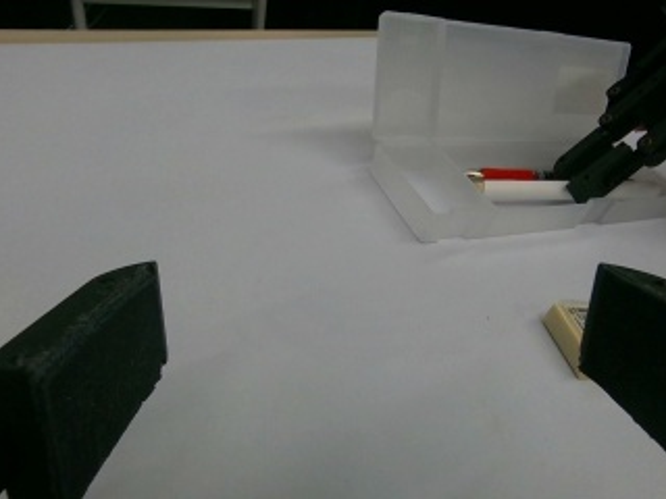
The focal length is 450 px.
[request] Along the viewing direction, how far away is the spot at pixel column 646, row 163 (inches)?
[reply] 10 in
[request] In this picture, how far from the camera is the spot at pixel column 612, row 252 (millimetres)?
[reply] 267 mm
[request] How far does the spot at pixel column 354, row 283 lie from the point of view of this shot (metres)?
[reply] 0.21 m
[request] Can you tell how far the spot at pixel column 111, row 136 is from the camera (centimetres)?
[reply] 26 cm
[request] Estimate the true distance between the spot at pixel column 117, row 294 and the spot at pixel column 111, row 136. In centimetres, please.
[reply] 22 cm
